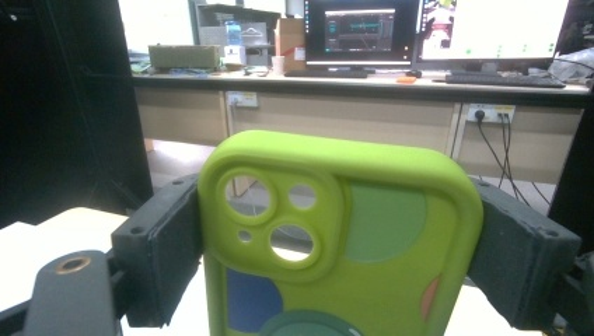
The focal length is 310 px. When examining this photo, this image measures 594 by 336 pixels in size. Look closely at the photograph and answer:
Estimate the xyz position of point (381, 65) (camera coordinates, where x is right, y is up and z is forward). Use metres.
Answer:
(0.484, 0.591, 1.736)

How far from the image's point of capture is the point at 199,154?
2615mm

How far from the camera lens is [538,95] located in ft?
2.988

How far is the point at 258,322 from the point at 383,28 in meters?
1.824

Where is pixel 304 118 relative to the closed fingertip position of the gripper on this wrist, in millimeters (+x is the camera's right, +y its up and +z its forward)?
(32, 271, 1497)

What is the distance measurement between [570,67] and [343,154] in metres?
1.814

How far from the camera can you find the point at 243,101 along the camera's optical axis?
1.656 m

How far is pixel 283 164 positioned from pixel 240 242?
1.12 inches

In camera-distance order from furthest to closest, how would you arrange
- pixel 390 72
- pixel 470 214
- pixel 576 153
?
pixel 390 72, pixel 576 153, pixel 470 214

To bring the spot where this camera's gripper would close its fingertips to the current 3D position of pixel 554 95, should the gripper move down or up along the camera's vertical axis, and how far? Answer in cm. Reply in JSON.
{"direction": "up", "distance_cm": 22.2}

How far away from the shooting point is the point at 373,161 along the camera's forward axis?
79mm

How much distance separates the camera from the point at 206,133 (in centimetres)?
181.7

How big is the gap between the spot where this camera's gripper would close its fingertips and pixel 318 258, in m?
0.031

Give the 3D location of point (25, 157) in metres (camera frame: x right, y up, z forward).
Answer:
(-1.071, 0.043, 1.194)

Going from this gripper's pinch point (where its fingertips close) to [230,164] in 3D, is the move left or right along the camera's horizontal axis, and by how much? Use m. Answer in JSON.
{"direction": "left", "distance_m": 0.027}

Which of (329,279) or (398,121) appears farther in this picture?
(398,121)

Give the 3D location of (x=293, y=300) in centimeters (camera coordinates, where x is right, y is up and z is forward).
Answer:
(-0.1, -4.1, 9.4)

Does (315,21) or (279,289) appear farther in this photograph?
(315,21)

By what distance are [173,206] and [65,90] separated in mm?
1557

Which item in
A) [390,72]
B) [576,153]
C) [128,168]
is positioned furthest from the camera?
[390,72]

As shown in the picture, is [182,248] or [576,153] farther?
[576,153]

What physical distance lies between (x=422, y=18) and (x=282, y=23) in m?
0.753

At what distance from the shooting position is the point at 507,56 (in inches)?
59.03

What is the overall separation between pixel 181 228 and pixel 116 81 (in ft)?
4.681

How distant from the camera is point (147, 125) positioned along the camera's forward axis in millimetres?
1926

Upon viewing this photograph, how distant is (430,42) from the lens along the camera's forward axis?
5.213ft

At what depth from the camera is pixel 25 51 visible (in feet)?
3.781
